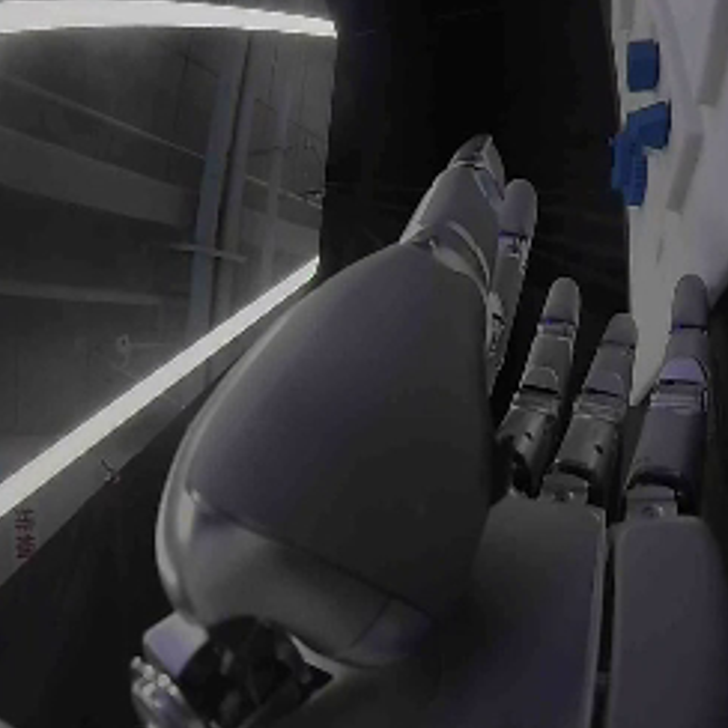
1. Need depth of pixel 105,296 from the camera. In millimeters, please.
2113 mm or so.
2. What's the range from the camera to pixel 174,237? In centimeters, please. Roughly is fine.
It's roughly 241 cm from the lens.
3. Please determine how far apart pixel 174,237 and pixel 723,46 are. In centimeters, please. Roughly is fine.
It comes to 275 cm.
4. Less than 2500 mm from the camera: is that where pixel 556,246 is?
yes
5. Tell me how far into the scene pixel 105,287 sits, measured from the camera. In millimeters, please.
I'd estimate 2103 mm.
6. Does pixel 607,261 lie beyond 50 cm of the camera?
yes
